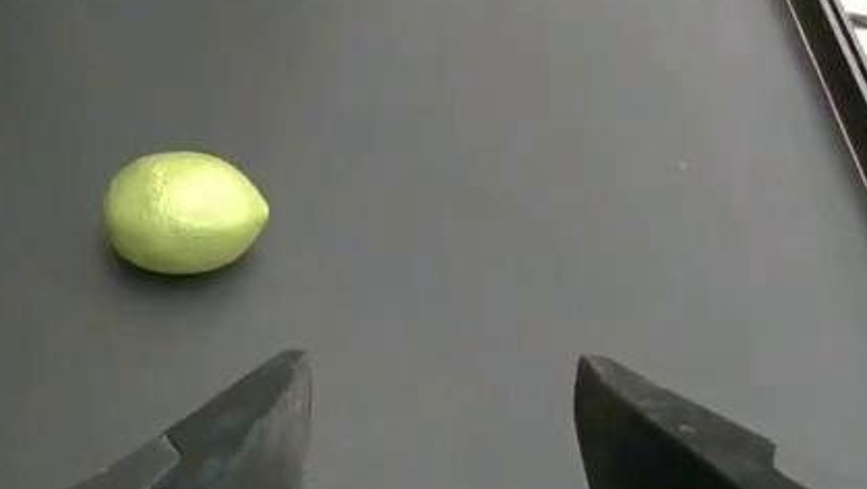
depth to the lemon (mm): 245
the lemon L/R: left
